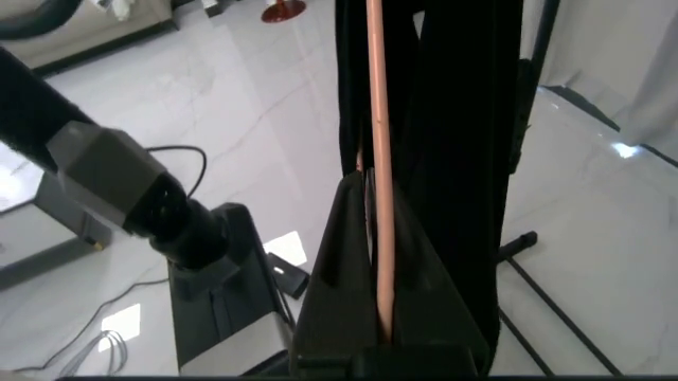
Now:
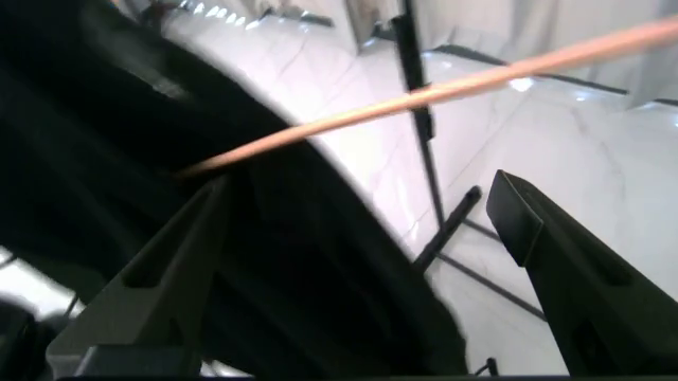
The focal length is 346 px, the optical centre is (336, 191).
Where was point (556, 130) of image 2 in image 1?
[642, 211]
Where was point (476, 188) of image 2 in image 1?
[532, 234]
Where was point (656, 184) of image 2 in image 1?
out of view
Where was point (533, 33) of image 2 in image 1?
[661, 106]
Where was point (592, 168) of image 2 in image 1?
[665, 261]
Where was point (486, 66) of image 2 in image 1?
[594, 121]
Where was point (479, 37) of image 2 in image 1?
[600, 90]
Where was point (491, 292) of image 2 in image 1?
[508, 331]
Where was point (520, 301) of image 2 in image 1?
[534, 351]
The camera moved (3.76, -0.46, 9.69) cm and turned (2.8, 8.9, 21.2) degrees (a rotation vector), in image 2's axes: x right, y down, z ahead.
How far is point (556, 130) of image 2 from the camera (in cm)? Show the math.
Match in image 1: (642, 211)
Lens distortion: small
With the camera's turn undone = (642, 211) rotated by (-2.8, -8.9, -21.2) degrees = (549, 134)
Parallax in x = 549 - 556 = -7 px, too small to triangulate
Estimated depth ≈ 120.6 cm
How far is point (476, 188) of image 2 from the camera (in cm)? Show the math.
Match in image 1: (532, 234)
Lens distortion: small
With the camera's turn undone = (532, 234) rotated by (-2.8, -8.9, -21.2) degrees = (473, 188)
Parallax in x = 473 - 476 = -3 px, too small to triangulate
Estimated depth ≈ 114.4 cm
